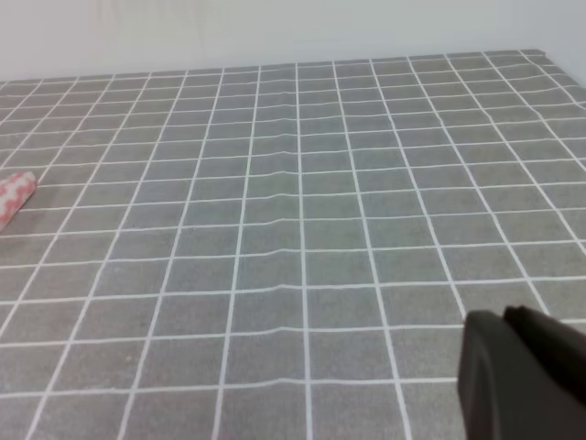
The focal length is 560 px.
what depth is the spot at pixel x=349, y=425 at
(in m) 0.276 m.
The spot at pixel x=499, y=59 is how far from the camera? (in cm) 69.9 cm.
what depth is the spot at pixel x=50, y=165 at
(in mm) 531 mm.
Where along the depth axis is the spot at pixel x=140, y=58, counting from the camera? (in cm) 72.8 cm.
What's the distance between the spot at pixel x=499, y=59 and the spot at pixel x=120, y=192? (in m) 0.499 m.
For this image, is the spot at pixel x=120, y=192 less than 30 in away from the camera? Yes.
